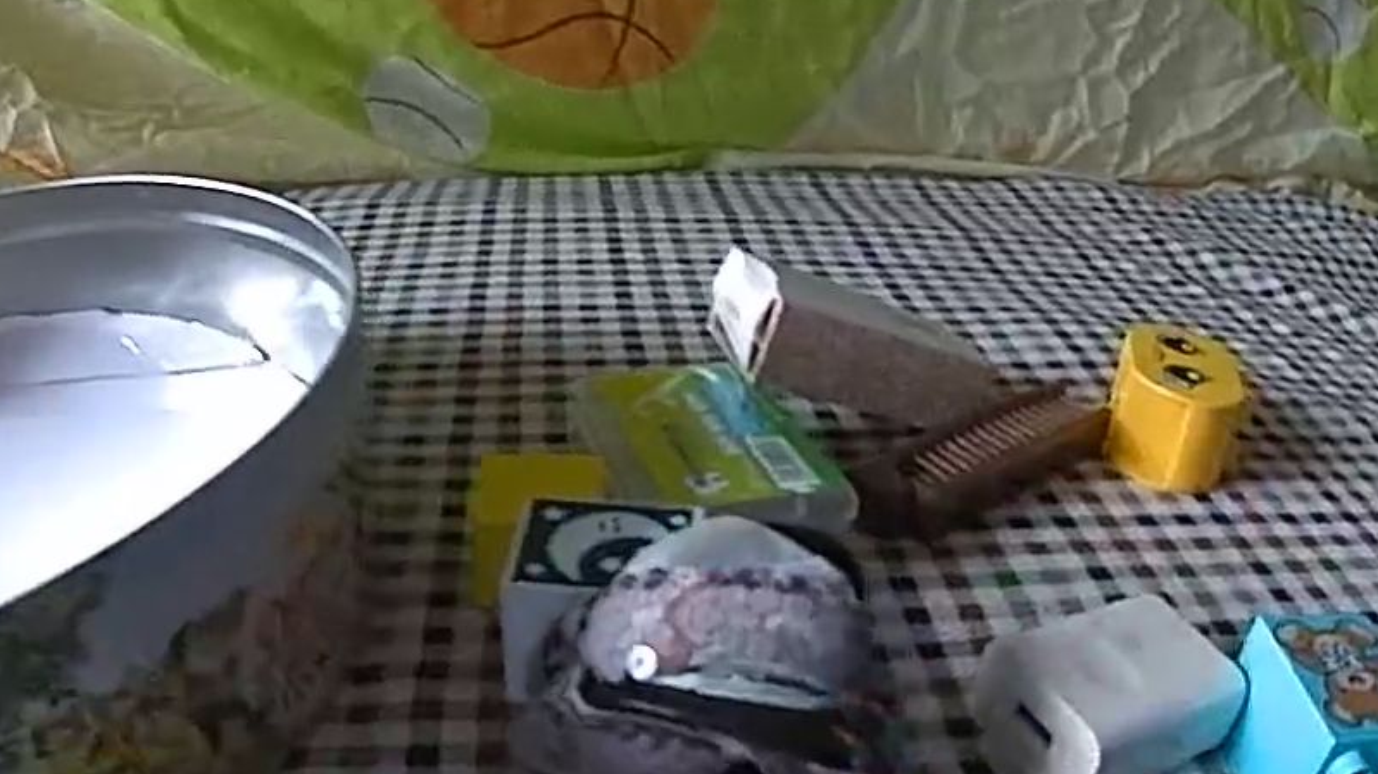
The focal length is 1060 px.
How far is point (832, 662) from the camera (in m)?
0.163
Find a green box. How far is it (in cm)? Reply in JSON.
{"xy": [720, 438], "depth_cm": 25.5}
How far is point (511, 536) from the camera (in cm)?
22.4
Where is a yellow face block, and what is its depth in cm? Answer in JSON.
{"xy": [1177, 404], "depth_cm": 27.7}
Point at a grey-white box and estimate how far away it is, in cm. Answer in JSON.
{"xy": [849, 335], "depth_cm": 28.1}
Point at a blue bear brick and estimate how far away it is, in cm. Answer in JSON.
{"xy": [1340, 731], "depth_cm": 16.1}
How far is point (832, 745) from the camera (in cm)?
16.5
